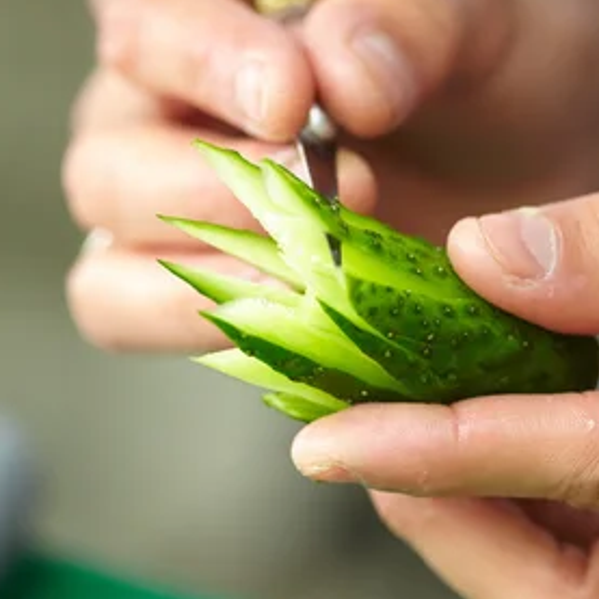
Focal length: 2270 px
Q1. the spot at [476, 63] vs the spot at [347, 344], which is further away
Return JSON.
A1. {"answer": "spot at [476, 63]"}

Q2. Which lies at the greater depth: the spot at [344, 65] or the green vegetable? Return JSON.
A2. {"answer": "spot at [344, 65]"}

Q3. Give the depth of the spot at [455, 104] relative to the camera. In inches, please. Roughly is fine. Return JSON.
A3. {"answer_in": 16}

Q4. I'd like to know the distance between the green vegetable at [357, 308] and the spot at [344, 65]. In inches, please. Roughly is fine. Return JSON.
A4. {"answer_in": 2}

